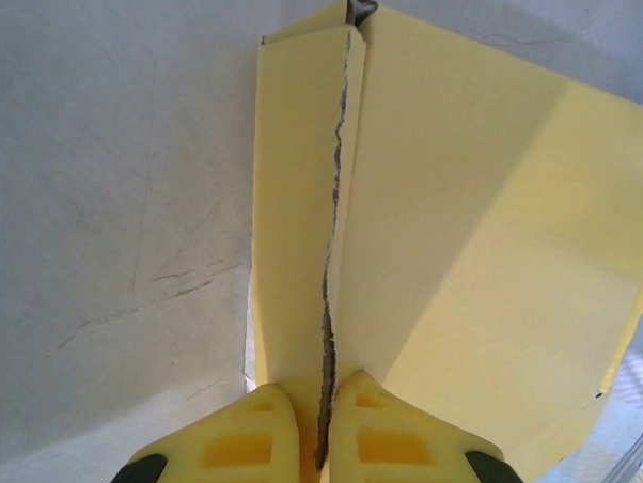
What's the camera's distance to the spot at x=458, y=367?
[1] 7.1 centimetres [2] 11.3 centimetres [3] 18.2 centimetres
[2]
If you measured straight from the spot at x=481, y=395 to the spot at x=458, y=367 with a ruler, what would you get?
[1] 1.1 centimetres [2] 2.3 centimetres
[2]
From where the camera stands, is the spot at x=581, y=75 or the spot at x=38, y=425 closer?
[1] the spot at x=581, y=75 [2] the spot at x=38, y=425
[2]
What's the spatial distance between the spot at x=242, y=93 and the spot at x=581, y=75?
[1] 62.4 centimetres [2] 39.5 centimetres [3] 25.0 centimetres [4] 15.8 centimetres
[4]
